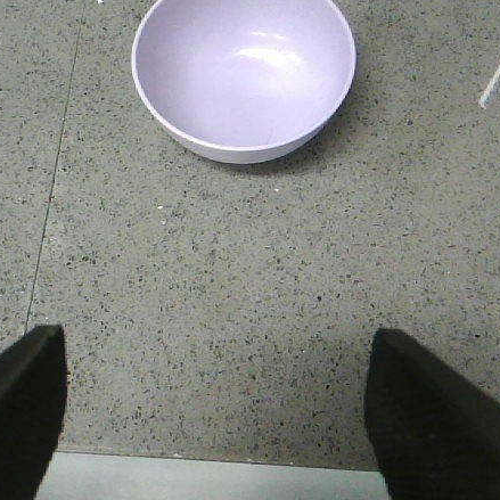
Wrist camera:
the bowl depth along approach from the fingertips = 12.0in
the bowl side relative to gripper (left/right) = right
